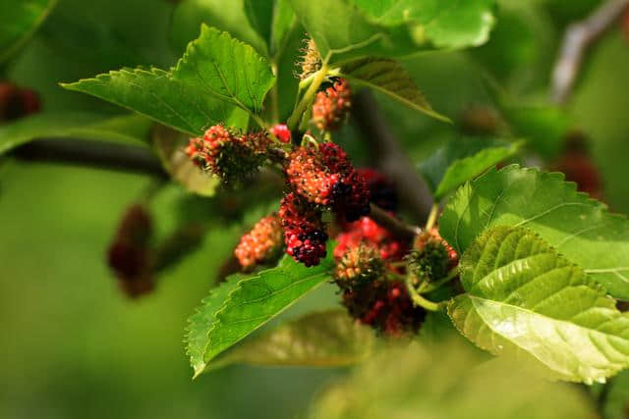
the cluster of mulberries located at (372, 279) distance from lens: 321 mm.
depth of the green leaf located at (192, 84): 296 mm.
